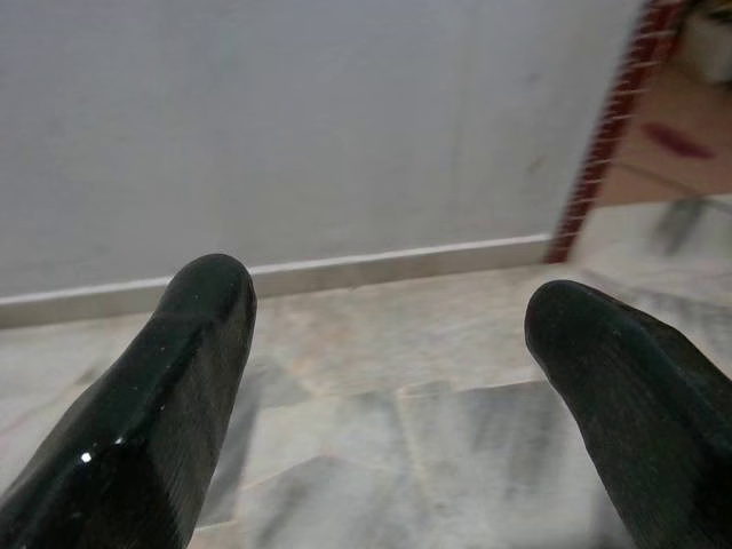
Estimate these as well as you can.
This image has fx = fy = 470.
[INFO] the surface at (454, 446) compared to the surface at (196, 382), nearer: the surface at (196, 382)
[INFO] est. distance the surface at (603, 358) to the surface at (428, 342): 37 inches
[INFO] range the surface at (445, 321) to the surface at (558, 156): 17 inches
